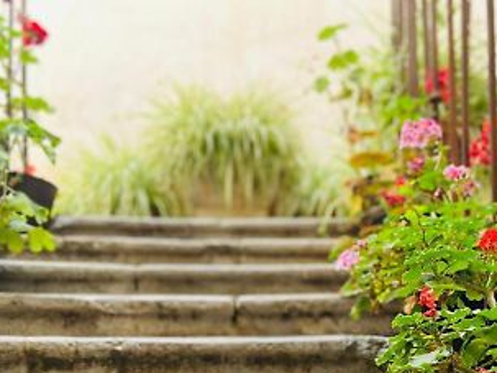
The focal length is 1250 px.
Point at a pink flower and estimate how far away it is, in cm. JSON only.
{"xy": [420, 133], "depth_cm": 260.5}
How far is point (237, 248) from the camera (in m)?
3.116
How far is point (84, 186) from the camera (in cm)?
368.7
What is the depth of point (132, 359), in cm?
236.2
